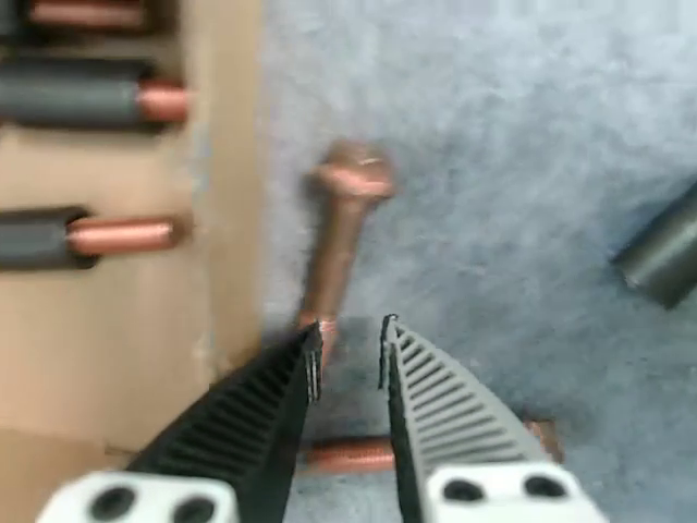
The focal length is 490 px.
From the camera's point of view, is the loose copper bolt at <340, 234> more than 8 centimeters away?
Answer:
yes
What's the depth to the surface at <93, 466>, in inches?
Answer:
roughly 6.2 inches
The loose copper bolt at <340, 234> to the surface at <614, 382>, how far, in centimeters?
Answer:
roughly 9.1 centimeters
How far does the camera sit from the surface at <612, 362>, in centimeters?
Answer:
roughly 14.2 centimeters
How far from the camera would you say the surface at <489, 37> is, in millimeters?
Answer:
roughly 118 millimeters
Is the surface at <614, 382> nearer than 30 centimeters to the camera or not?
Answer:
yes
